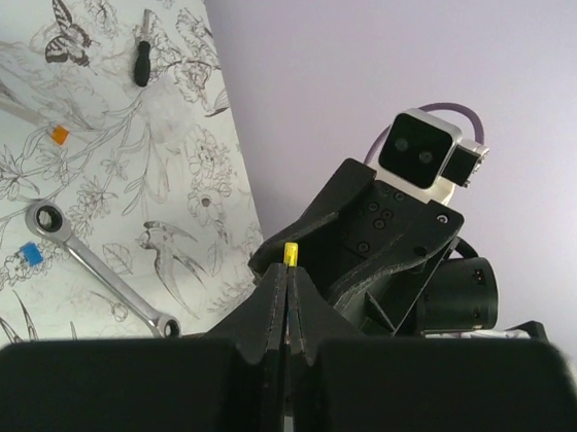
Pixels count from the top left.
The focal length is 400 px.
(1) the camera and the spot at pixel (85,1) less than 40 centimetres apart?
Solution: Nope
